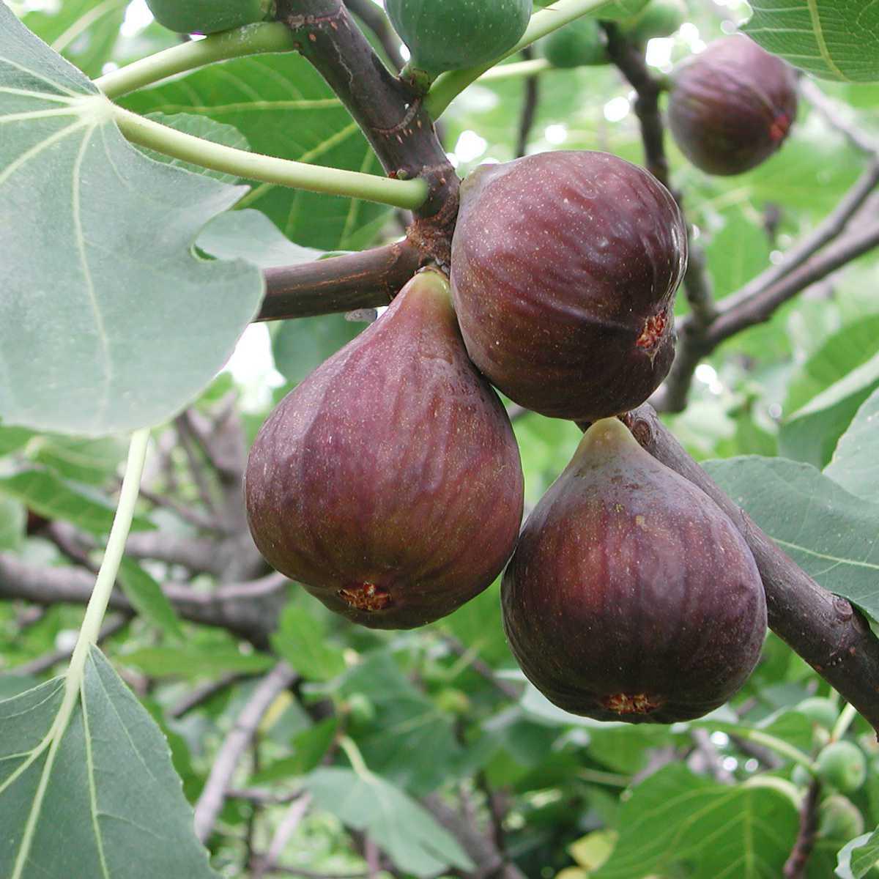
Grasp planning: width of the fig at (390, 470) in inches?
1.9
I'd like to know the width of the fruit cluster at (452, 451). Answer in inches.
3.9
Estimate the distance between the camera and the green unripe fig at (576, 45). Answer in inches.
20.0
